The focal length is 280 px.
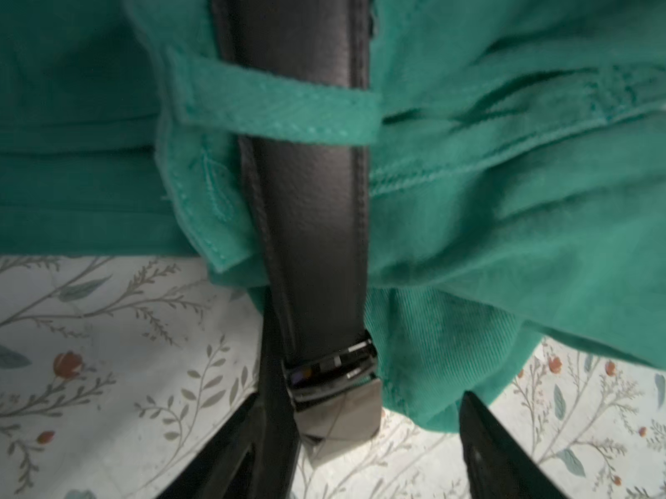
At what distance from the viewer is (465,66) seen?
7.2cm

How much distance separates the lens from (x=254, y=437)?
8.9 cm

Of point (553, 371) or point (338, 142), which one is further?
point (553, 371)

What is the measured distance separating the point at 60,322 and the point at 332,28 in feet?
0.574

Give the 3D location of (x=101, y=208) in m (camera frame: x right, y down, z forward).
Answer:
(-0.113, -0.019, 0.150)

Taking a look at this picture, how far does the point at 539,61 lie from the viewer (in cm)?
6.9

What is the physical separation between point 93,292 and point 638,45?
0.734ft

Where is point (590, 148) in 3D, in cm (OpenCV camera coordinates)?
(6.8, -2.5, 6.7)

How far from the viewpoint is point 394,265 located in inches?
3.87

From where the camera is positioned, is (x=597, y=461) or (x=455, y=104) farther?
(x=597, y=461)

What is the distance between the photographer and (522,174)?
7.2 cm

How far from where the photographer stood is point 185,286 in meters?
0.159

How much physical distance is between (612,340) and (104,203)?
22.0cm

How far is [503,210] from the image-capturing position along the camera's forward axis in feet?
0.245

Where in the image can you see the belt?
[309,216]

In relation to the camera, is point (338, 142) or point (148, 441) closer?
point (338, 142)

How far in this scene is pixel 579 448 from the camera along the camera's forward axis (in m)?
0.193

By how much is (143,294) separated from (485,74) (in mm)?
174
